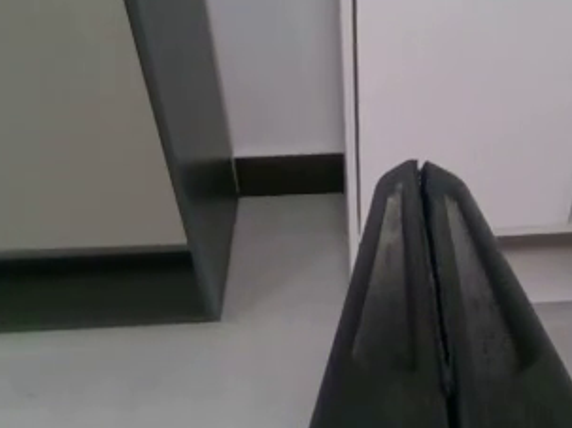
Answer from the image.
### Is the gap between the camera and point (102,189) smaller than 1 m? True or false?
true

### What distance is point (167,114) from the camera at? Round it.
0.61 m

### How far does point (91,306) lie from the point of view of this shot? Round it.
0.80 m

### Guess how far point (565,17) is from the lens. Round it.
0.51 m

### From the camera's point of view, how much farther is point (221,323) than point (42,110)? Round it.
0.19 m

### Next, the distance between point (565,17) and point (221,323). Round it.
0.53 m

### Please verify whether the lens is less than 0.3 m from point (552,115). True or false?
false

